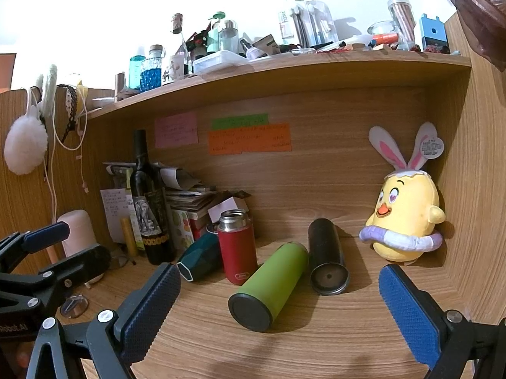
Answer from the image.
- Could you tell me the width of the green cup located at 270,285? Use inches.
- 2.4 in
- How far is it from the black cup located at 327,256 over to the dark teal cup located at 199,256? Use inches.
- 8.7 in
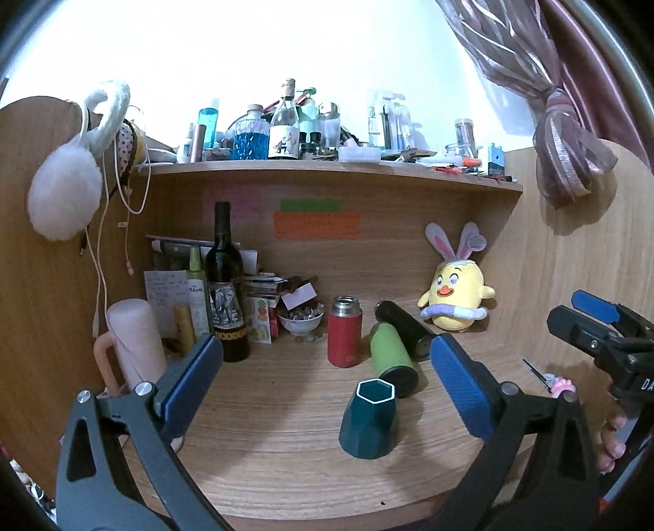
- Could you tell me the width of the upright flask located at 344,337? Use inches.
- 2.3 in
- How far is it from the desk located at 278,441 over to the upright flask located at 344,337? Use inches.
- 8.3 in
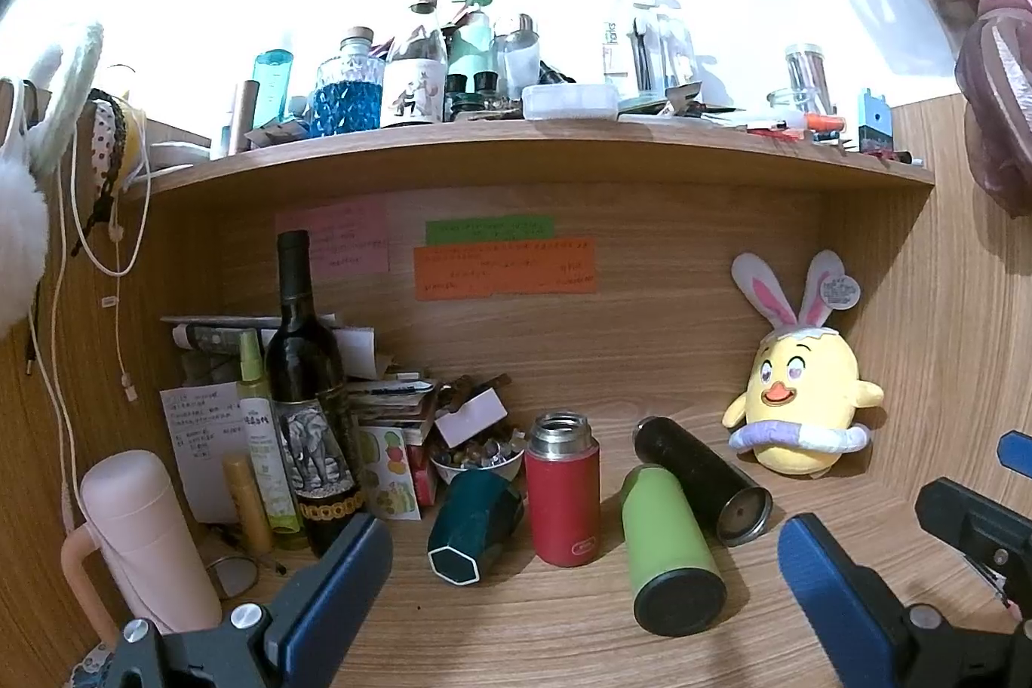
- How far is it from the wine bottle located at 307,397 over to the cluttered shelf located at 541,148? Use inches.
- 10.3 in
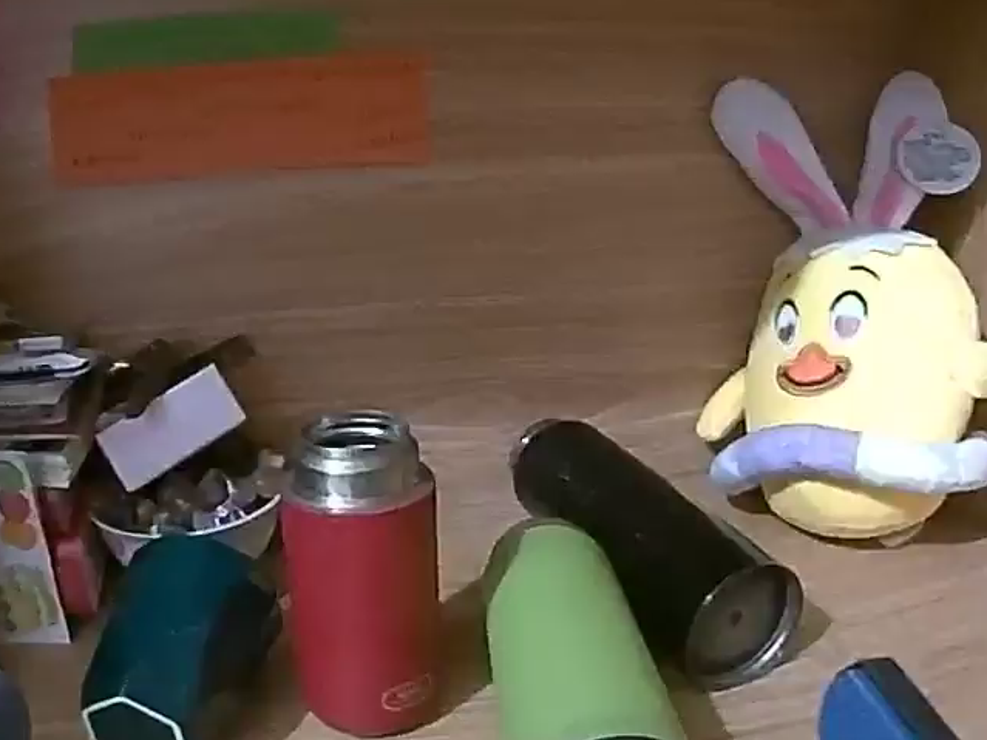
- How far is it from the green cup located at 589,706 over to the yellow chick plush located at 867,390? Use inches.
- 10.4 in
